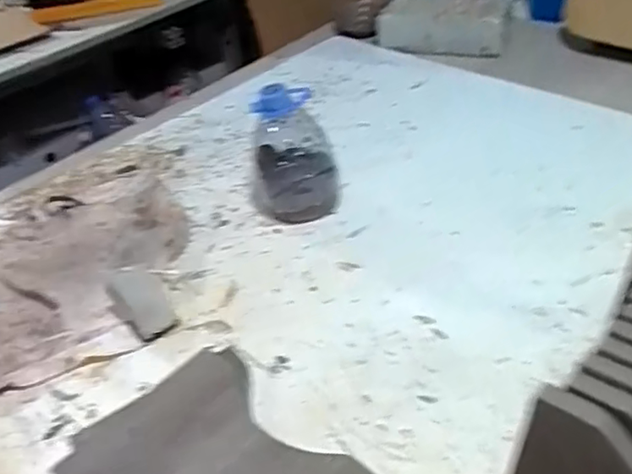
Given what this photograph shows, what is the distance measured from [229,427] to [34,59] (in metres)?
1.22

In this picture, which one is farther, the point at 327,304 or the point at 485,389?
the point at 327,304

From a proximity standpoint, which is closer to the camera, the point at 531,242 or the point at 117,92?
the point at 531,242

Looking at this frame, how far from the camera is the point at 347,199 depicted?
27.68 inches

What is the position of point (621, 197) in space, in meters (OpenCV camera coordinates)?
(0.330, -0.043, 0.641)

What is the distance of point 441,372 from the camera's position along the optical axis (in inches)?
19.67

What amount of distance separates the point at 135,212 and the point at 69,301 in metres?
0.14

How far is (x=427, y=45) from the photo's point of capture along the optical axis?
38.91 inches

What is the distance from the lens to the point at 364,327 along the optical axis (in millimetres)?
543

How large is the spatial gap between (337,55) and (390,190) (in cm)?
42.7

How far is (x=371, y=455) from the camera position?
44.2 cm

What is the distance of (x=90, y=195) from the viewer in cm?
76.4

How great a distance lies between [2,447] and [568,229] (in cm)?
57.0

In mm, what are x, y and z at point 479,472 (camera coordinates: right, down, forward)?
(117, 168, 424)

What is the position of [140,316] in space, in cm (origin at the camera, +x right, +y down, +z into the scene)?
(-16.4, 7.5, 55.4)

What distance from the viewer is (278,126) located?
2.177ft

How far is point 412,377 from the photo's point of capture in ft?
1.62

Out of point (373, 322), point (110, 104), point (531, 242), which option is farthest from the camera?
point (110, 104)

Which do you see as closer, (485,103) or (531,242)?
(531,242)

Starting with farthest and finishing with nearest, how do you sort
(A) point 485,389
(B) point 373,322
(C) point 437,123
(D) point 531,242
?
(C) point 437,123, (D) point 531,242, (B) point 373,322, (A) point 485,389

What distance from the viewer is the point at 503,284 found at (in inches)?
22.59

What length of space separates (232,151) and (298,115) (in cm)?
19.8

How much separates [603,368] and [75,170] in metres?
0.75
